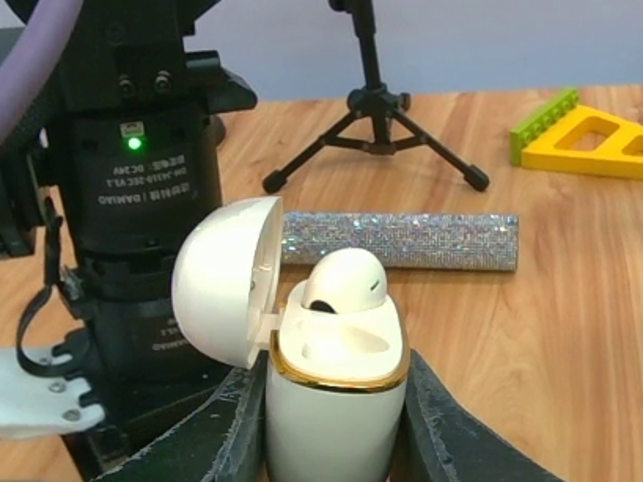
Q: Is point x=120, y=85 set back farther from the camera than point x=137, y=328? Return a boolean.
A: false
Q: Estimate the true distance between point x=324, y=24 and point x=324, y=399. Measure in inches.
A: 28.7
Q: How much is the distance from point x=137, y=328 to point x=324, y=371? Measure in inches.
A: 6.3
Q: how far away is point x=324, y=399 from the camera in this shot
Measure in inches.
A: 3.8
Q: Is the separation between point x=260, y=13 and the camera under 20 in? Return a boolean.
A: false
